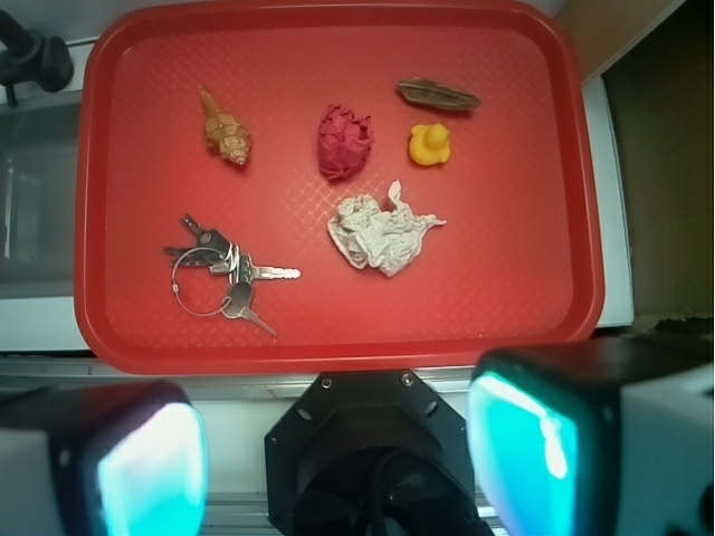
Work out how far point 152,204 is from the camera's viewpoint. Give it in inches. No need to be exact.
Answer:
11
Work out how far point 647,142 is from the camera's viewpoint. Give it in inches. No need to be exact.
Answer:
11
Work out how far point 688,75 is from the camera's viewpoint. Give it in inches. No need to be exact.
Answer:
9
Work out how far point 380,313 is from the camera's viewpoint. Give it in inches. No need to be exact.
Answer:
11
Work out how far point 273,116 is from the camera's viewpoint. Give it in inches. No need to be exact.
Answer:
11
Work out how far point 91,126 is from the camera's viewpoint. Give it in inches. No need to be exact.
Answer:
11
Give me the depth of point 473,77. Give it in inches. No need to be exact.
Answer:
12
